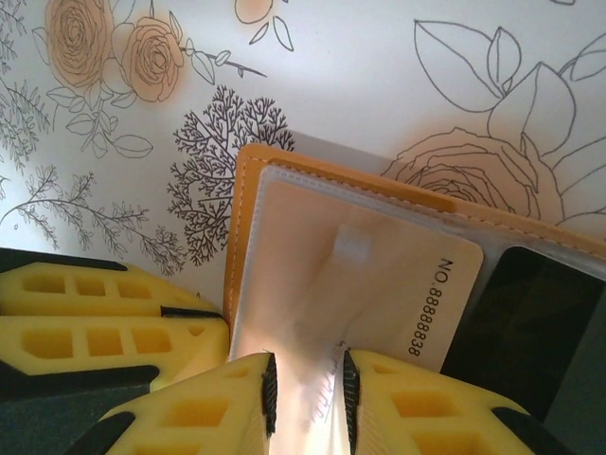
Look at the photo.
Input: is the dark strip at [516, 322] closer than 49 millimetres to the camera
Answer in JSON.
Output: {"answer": false}
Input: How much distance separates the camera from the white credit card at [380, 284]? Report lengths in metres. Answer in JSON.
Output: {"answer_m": 0.088}
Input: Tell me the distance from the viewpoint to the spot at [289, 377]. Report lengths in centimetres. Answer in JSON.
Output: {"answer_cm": 10.8}
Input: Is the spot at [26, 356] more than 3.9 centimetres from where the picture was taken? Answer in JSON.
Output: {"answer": true}
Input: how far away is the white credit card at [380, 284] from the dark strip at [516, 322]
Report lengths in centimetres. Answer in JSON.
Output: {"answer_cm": 2.9}
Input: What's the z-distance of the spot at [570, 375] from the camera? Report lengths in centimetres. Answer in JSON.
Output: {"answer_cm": 7.4}
